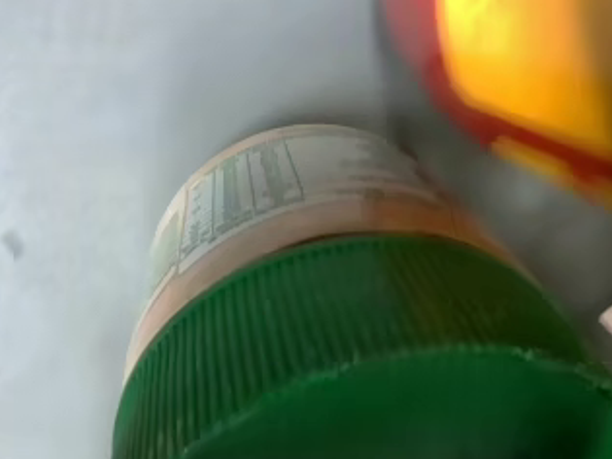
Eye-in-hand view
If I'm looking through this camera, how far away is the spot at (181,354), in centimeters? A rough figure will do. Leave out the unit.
7
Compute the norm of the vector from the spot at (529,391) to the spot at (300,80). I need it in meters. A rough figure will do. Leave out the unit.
0.09
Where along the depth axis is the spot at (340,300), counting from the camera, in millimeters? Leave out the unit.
66
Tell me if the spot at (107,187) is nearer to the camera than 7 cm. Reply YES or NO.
NO
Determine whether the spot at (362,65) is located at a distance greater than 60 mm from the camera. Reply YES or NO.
YES
